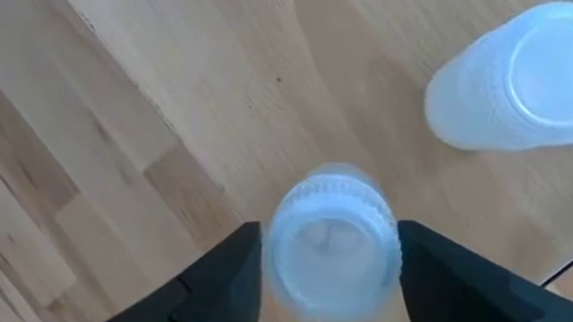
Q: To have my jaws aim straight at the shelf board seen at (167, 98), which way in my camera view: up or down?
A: Up, toward the shelf board seen at (167, 98).
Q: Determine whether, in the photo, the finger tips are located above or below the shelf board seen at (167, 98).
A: The finger tips appear below the shelf board seen at (167, 98) in the photo.
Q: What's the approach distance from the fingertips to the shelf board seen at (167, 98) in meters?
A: 0.06 meters along the approach axis.
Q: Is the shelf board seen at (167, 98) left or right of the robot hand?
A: My answer: left.
